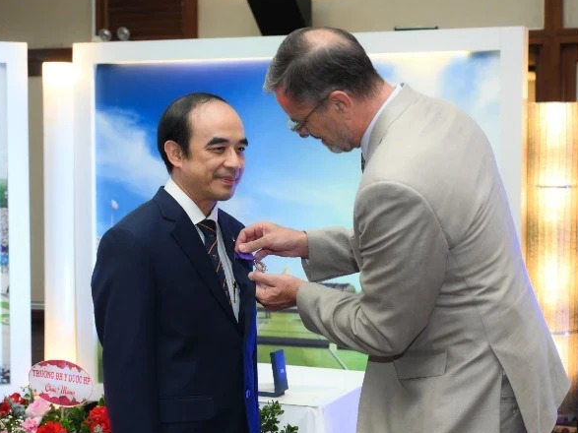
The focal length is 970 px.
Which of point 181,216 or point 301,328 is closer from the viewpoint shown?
point 181,216

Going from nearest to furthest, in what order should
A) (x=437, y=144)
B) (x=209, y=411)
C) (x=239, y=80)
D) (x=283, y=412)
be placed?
(x=437, y=144) < (x=209, y=411) < (x=283, y=412) < (x=239, y=80)

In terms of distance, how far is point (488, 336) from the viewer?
1766mm

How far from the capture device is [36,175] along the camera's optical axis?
8.28 metres

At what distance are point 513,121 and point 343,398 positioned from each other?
174 centimetres

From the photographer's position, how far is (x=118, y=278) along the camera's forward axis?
6.75ft

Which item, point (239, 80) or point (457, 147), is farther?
point (239, 80)

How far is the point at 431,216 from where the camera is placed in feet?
5.52

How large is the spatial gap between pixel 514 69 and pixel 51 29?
15.5 ft

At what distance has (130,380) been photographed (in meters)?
2.03

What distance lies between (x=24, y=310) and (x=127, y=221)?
3.15 meters

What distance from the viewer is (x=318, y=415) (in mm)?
3286

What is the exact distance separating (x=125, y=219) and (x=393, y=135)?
695 mm

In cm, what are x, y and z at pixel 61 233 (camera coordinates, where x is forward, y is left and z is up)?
(505, 118, -9)

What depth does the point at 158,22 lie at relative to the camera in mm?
7690

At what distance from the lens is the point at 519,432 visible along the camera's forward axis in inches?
72.6

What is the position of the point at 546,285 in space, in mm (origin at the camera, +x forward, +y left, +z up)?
(4695, -1252, -337)

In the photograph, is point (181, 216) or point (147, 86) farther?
point (147, 86)

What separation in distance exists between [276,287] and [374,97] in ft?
1.48

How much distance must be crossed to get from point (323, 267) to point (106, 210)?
3.18 metres

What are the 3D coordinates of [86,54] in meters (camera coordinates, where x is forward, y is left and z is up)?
(5.14, 1.07, 0.85)

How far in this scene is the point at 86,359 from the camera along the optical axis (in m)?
5.15

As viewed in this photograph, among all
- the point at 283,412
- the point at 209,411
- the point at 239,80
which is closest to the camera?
the point at 209,411
